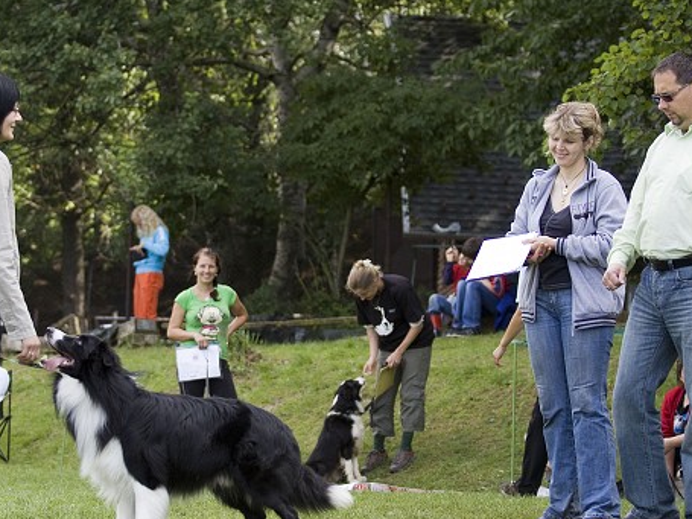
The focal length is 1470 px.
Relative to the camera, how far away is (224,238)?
2893 centimetres

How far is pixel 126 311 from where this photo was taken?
26.9 metres

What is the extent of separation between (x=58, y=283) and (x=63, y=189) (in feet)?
15.0

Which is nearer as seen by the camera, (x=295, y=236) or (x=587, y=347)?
(x=587, y=347)

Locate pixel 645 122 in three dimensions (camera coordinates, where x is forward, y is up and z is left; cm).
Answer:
(1464, 135, -296)

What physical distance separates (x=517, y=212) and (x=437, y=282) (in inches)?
726

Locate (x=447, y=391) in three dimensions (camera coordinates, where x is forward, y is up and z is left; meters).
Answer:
(16.68, -1.50, -1.15)

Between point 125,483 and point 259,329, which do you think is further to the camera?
point 259,329

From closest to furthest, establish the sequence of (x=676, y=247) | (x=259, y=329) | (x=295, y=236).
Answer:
(x=676, y=247) < (x=259, y=329) < (x=295, y=236)

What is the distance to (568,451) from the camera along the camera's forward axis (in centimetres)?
809

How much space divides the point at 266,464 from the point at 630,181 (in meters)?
17.7

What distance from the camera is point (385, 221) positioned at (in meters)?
27.4

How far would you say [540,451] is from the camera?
11799 millimetres

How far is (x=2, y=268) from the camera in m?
6.63

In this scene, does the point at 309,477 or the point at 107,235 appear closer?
the point at 309,477

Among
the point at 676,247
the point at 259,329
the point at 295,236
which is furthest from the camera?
the point at 295,236

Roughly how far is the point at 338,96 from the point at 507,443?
10.3 metres

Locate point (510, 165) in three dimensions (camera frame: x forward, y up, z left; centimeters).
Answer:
(2584, 165, -287)

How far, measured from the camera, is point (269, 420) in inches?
309

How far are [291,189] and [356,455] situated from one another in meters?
14.5

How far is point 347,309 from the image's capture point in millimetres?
25717

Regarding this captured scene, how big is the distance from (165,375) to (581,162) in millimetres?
12391

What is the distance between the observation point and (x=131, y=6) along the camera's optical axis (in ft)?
74.7
